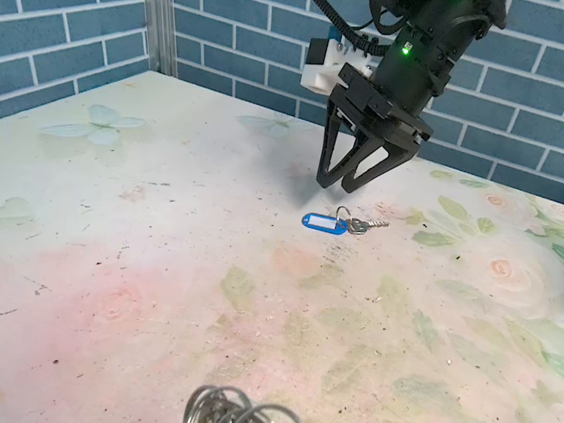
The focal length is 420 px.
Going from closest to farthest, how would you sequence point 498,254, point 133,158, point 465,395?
point 465,395 → point 498,254 → point 133,158

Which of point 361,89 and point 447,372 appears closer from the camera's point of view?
point 447,372

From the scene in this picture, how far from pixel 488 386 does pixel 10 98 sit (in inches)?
24.78

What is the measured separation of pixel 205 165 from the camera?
522 mm

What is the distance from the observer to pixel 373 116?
358 mm

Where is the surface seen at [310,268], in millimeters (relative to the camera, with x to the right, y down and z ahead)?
(28, 51, 387)

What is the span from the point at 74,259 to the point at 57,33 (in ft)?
1.266

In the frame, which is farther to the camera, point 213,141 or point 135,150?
point 213,141

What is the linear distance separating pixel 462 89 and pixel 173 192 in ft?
1.423

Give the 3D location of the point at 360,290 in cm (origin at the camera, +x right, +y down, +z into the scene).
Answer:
(7.2, 6.8, 36.9)

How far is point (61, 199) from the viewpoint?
440 mm

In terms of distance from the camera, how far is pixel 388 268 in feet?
1.304

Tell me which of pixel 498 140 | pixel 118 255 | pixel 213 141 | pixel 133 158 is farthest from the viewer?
pixel 498 140

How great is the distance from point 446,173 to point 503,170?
0.393ft

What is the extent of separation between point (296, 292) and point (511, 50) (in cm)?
45.5

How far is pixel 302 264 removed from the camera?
1.279 ft

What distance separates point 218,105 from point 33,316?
1.396 feet

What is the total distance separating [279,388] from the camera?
0.925 feet

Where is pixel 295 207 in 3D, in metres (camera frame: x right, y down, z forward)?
(0.017, -0.001, 0.468)

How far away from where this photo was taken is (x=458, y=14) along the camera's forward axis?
0.328m

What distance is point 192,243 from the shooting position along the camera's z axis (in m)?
0.401

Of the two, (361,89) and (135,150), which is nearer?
(361,89)

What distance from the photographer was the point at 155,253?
38.5cm
